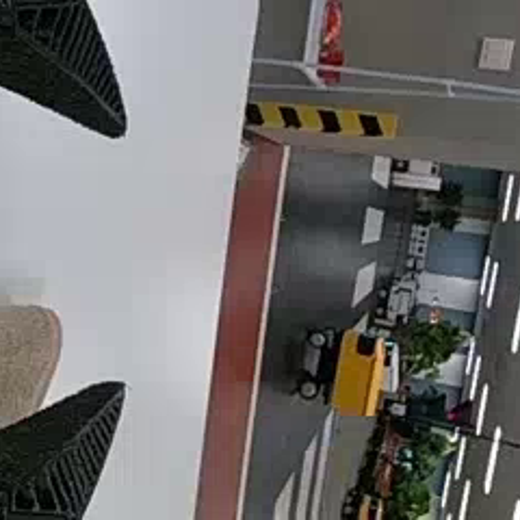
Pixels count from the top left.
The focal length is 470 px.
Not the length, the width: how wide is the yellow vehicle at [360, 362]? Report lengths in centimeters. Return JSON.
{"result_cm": 42.4}

